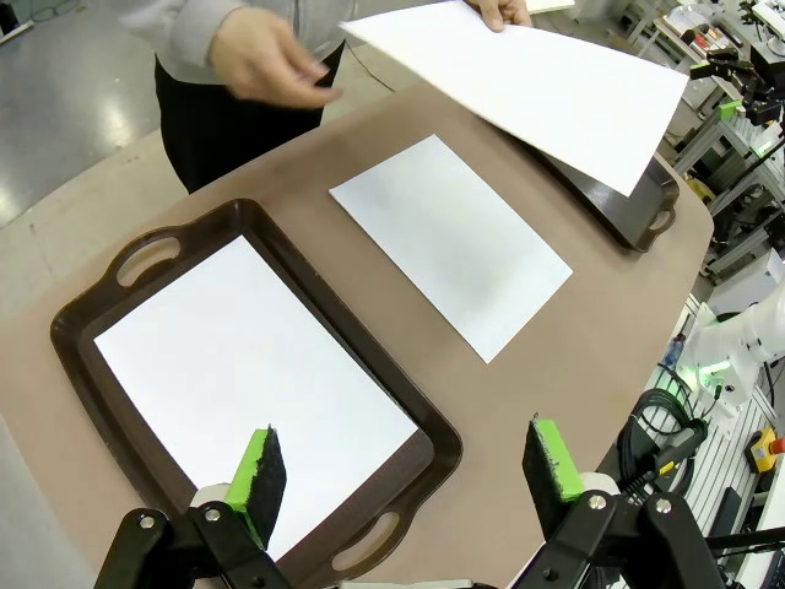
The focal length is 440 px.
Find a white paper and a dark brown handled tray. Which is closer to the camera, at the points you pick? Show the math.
White paper: at (481, 264), depth ≈ 57.4 cm
Dark brown handled tray: at (407, 479), depth ≈ 43.9 cm
Compare the depths: 43.9 < 57.4
Closer to the camera: dark brown handled tray
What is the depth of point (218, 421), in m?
0.41
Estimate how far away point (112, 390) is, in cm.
38.8
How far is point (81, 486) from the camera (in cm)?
34.2
